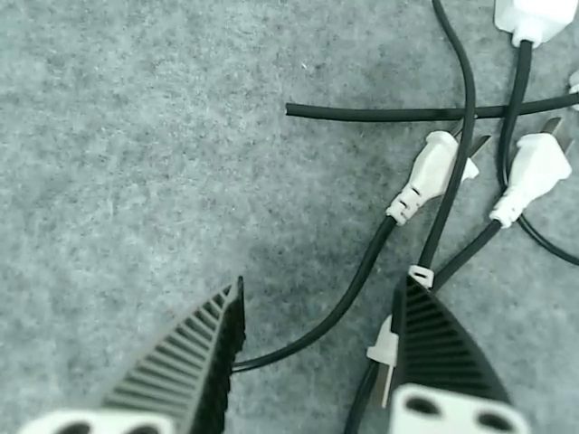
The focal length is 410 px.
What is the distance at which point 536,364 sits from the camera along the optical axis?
0.150 m

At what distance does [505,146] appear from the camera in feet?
0.479

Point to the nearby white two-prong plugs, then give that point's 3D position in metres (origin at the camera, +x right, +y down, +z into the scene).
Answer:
(430, 166), at (0.051, -0.016, 0.141)

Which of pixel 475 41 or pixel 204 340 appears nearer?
pixel 204 340

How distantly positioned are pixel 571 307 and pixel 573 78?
85 mm

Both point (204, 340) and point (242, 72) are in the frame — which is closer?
point (204, 340)

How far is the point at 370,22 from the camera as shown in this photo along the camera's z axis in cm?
15.0

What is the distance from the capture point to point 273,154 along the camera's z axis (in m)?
0.141

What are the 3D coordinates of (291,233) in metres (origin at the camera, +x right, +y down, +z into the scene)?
(0.004, 0.007, 0.140)

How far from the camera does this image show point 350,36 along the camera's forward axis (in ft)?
0.488

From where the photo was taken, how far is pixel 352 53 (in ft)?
0.487

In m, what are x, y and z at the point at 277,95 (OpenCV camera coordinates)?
(-0.001, -0.041, 0.143)

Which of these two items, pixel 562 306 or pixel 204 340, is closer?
pixel 204 340

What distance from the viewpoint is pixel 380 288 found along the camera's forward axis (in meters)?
0.143

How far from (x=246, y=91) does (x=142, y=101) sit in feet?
0.114

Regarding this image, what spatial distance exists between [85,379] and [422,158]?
0.130 m

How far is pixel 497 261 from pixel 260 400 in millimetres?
96

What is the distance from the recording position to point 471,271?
14.8cm
